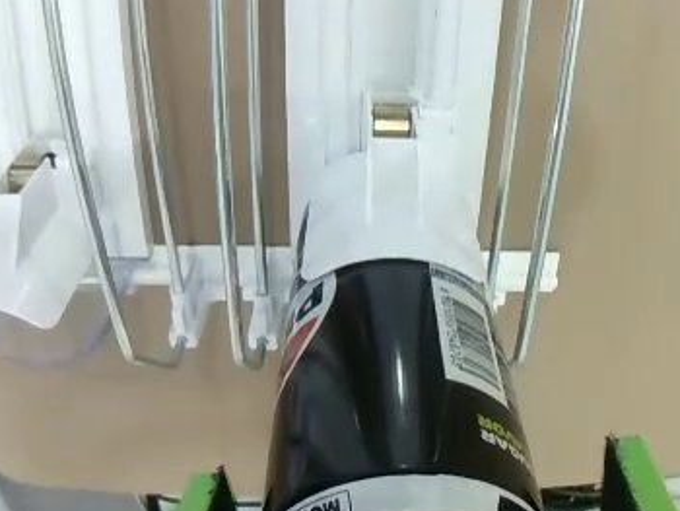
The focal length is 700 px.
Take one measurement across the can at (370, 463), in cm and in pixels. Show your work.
Actual size ≈ 4.9 cm
Endpoints: (268, 474), (527, 448)
Size in pixels = sqrt((527 - 268)^2 + (474 - 448)^2) = 260 px
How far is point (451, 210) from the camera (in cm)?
20.0
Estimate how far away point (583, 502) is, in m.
0.52
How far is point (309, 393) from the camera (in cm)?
13.4
